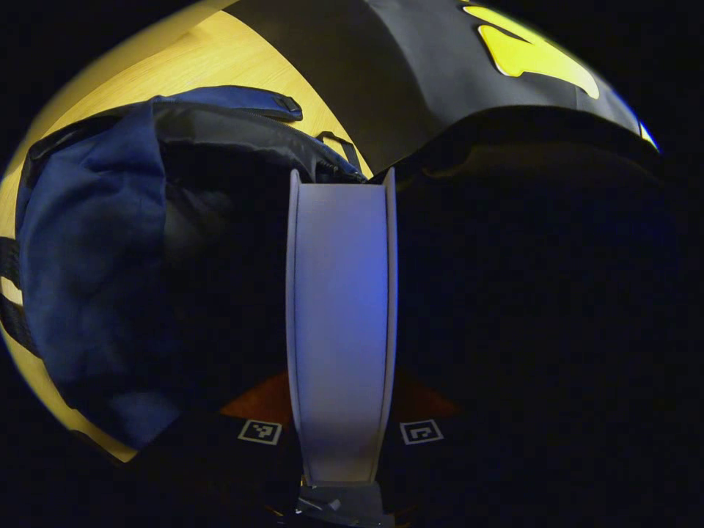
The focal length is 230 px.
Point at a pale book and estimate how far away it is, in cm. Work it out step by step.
Pixel: (342, 293)
Endpoints: (287, 327), (394, 327)
Apparent size = 394 - 287 = 107 px
True size ≈ 4.0 cm
Depth = focal length * true size / apparent size = 230 * 4.0 / 107 = 8.6 cm
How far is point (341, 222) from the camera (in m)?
0.087
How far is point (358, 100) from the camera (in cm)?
30.5
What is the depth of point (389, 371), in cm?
8.0
